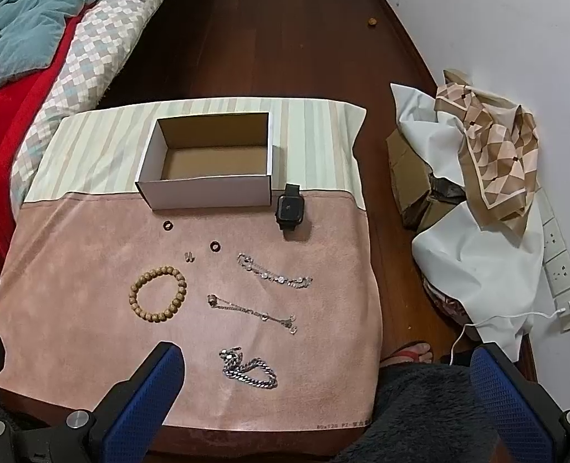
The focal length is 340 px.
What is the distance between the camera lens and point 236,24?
5.064ft

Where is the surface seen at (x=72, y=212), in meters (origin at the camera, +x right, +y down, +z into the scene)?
(-0.344, -0.035, 0.474)

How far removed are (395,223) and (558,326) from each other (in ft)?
1.83

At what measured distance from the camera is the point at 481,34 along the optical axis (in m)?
0.83

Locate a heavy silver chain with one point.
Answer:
(248, 367)

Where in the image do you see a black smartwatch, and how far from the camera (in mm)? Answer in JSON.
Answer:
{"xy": [290, 208], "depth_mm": 429}

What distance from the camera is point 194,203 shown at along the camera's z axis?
47.1cm

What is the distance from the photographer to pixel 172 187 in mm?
432

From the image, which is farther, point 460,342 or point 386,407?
point 460,342

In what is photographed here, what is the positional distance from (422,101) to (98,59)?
918 mm

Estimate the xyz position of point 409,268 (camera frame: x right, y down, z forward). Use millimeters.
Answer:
(348, 102, 913)

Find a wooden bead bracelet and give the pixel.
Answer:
[157, 294]

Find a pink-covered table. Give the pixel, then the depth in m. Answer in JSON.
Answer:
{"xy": [70, 291], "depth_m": 0.416}

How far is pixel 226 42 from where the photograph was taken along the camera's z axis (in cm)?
144.6

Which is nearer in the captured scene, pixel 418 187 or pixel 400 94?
pixel 418 187

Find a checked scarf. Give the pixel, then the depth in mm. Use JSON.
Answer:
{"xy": [490, 159], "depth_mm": 738}

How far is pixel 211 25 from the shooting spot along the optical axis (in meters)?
1.53

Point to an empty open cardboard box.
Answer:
[211, 172]

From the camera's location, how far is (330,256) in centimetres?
44.7

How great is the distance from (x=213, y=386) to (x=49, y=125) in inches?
23.38

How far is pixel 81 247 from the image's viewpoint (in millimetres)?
449

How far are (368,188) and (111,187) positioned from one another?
768mm

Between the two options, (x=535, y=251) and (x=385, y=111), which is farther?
(x=385, y=111)
